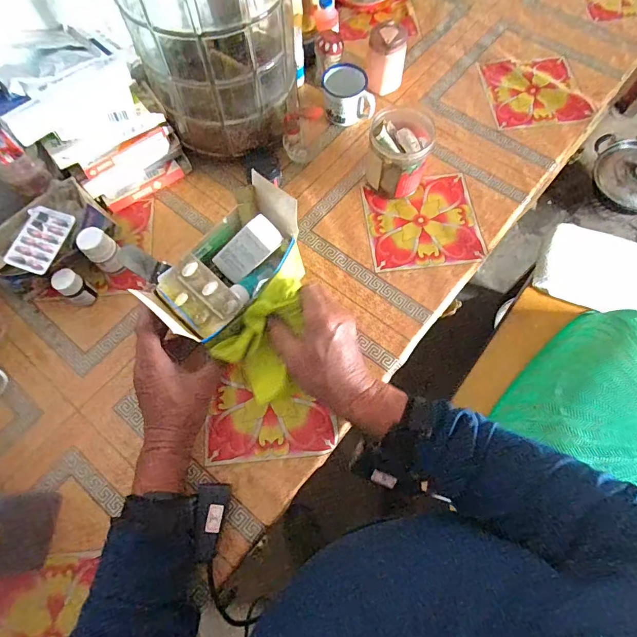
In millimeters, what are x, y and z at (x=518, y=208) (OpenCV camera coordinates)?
(285, -157, 580)

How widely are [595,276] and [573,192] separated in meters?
0.62

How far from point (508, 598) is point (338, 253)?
410mm

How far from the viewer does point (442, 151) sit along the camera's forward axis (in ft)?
2.03

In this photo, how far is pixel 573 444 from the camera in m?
0.81

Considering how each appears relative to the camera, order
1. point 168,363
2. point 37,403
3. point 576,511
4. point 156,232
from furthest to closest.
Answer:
1. point 156,232
2. point 37,403
3. point 168,363
4. point 576,511

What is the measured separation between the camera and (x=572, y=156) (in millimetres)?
1327

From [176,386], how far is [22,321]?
26.5cm

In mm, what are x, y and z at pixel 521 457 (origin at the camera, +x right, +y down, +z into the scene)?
(178, 122, 356)

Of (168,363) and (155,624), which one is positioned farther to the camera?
(168,363)

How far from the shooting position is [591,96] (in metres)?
0.65

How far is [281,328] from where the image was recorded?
44.9 cm

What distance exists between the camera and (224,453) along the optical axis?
1.531 ft

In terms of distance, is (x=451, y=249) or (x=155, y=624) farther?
(x=451, y=249)

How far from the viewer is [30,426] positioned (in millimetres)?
484

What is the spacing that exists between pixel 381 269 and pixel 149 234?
0.33 m

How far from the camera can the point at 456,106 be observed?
25.73 inches

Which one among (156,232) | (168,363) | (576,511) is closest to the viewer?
(576,511)

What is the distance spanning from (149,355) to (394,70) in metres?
0.57

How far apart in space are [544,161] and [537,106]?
0.364ft

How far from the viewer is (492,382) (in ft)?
3.36

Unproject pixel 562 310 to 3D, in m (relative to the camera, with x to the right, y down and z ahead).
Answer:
(0.626, -0.022, 1.040)
